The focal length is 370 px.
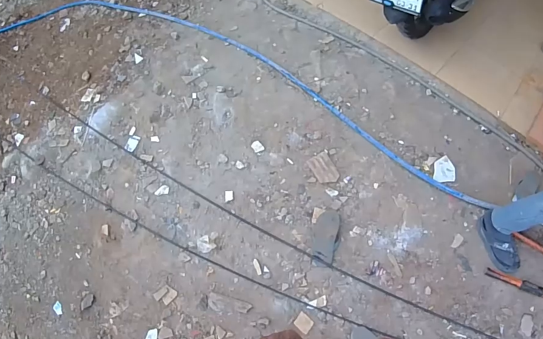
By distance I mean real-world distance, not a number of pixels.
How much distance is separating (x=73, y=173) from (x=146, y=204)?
1.601 ft

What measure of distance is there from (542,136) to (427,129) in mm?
601

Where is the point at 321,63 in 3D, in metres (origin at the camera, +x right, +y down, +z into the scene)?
(0.248, -0.538, 1.826)

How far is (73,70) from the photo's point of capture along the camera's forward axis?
6.785 feet

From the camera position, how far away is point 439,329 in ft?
4.020

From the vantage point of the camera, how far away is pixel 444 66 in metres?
1.697

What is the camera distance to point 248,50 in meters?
1.954

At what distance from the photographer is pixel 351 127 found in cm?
163.2

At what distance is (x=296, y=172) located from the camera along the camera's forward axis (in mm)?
1604

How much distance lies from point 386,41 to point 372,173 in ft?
2.503

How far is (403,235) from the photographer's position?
140.2 cm

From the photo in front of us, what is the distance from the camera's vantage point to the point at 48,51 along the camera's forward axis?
2231mm

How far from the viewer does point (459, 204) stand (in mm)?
1391

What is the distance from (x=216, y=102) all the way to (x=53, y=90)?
1.131 meters

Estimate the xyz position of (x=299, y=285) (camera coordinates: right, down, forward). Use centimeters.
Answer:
(9.7, 45.3, 140.2)

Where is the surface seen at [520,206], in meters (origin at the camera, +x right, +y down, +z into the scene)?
(0.893, 0.155, 1.134)
